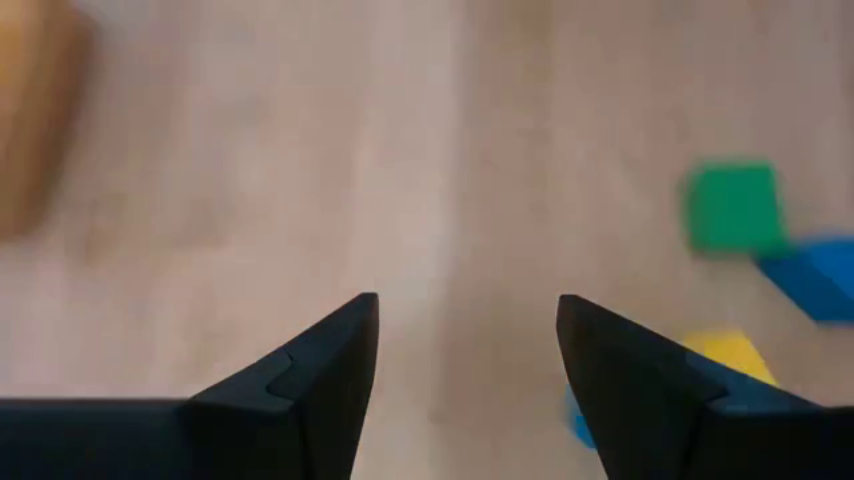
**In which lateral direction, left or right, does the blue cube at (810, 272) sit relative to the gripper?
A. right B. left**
A

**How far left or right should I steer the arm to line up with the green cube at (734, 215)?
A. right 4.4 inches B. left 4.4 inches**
A

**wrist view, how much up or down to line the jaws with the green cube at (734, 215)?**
Up 0.3 inches.

